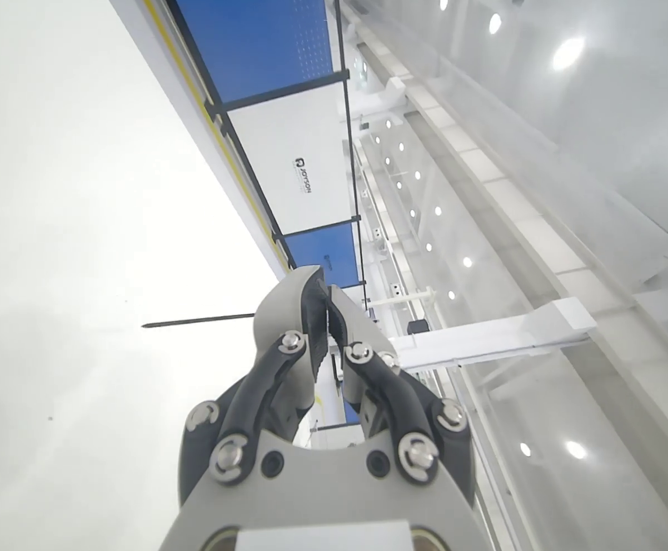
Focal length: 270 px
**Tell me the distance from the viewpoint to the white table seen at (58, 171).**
About 171 mm

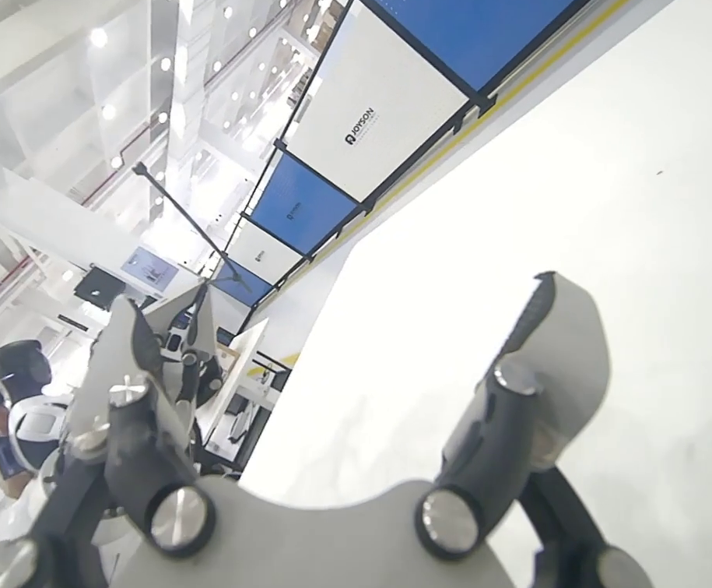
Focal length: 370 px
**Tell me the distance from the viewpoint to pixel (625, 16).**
About 1521 mm

